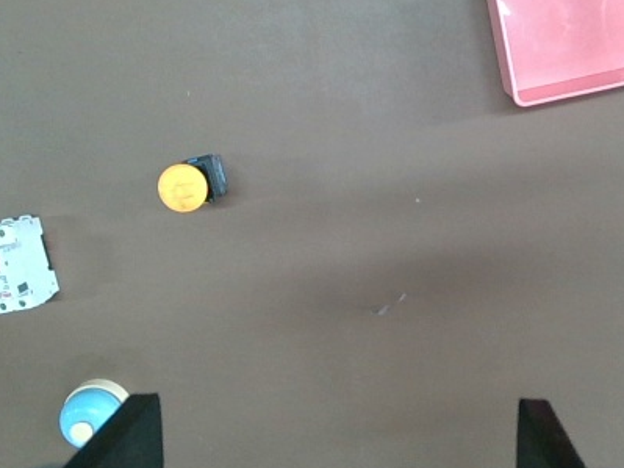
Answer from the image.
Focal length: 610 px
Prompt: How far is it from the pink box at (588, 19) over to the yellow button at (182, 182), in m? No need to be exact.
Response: 0.38

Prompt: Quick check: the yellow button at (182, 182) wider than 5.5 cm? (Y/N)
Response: N

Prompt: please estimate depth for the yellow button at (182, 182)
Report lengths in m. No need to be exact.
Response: 0.48

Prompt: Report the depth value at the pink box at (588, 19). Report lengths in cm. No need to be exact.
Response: 54

